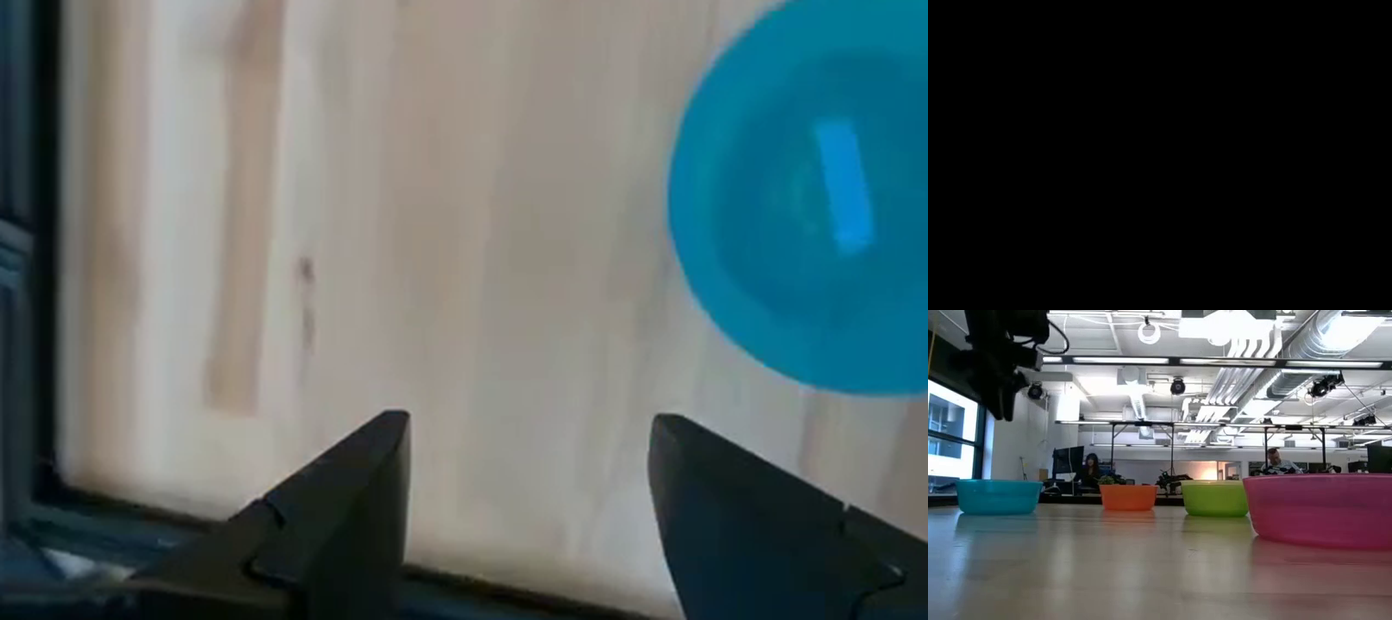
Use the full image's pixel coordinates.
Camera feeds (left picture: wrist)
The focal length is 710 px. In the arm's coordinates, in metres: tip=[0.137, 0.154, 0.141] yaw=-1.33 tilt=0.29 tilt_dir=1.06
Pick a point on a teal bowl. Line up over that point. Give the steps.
Teal bowl: pixel (903, 177)
Where the gripper would land: (599, 312)
Error right in the image ≈ 0.098 m
Error up in the image ≈ 0.048 m
Image right, in the arm's axes = (cos(yaw), sin(yaw)) = (cos(-1.33), sin(-1.33)) = (0.238, -0.971)
Image up, in the arm's axes = (-sin(yaw), cos(yaw)) = (0.971, 0.238)
Move = error right × image right + error up × image up = 0.098 × (0.238, -0.971) + 0.048 × (0.971, 0.238) = (0.070, -0.084) m
Target = tip + move = (0.137, 0.154) + (0.070, -0.084) = (0.207, 0.070) m
Distance to move = √(0.070² + (-0.084)²) = 0.109 m
Lined up before moving (within 0.02 m)? 0.109 ≥ 0.02, so no
